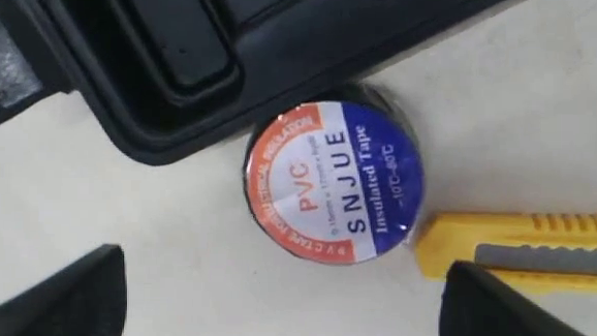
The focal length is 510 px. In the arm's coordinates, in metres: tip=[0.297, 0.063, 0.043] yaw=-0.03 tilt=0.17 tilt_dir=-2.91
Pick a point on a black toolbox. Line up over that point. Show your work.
Black toolbox: pixel (189, 37)
Going straight down, the gripper lands at: (298, 230)
Error right in the picture ~ -0.037 m
Error up in the picture ~ 0.052 m
Picture right, in the arm's axes = (cos(yaw), sin(yaw)) = (cos(-0.03), sin(-0.03)) = (1.000, -0.030)
Picture up, in the arm's axes = (-sin(yaw), cos(yaw)) = (0.030, 1.000)
Move = error right * picture right + error up * picture up = -0.037 * (1.000, -0.030) + 0.052 * (0.030, 1.000) = (-0.035, 0.053) m
Target = tip + move = (0.297, 0.063) + (-0.035, 0.053) = (0.262, 0.116) m
Distance to move = sqrt((-0.035)**2 + 0.053**2) = 0.064 m
Lined up already (within 0.02 m)? 0.064 >= 0.02, so no
